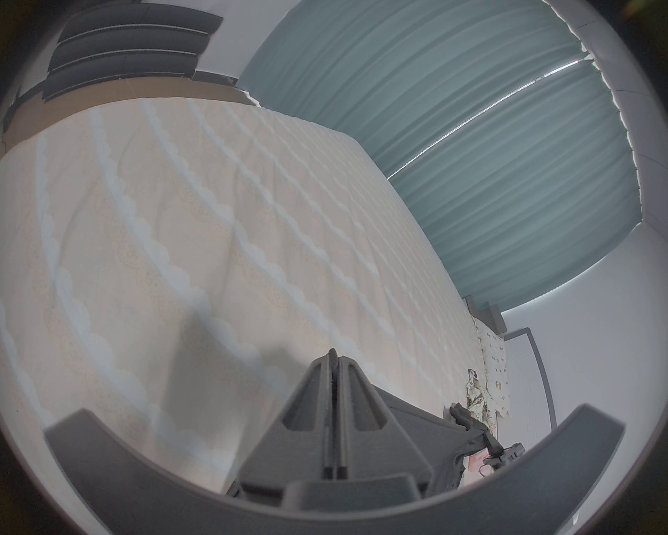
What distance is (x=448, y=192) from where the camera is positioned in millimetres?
1179

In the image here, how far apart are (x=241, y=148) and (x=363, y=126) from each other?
138.8 cm

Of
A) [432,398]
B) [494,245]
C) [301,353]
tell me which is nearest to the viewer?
[301,353]

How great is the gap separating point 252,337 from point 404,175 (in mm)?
1495

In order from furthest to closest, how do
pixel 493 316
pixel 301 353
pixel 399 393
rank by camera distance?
pixel 493 316, pixel 399 393, pixel 301 353

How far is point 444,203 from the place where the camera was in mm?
1240

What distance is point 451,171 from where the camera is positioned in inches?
43.02

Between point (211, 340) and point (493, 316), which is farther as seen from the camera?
point (493, 316)

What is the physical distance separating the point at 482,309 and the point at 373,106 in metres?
2.164

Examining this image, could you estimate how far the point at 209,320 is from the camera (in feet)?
0.384

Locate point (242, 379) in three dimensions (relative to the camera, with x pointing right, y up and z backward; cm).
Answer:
(-6.9, -8.4, -11.4)

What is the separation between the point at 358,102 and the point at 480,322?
201.6 cm

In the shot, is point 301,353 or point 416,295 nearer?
point 301,353

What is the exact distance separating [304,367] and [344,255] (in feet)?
0.582

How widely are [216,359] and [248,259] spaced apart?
95 mm

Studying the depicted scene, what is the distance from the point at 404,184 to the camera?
129.0cm

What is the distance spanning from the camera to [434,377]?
0.335 meters

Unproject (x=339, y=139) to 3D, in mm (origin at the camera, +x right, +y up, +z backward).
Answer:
(25, 543, -664)

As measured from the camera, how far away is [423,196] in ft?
4.196

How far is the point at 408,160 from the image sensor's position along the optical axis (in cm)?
119.0

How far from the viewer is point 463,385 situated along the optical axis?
47.2 cm

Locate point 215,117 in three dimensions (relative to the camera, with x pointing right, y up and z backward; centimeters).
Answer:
(-19.3, 24.5, -20.7)

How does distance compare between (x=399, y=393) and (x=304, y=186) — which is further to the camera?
(x=304, y=186)
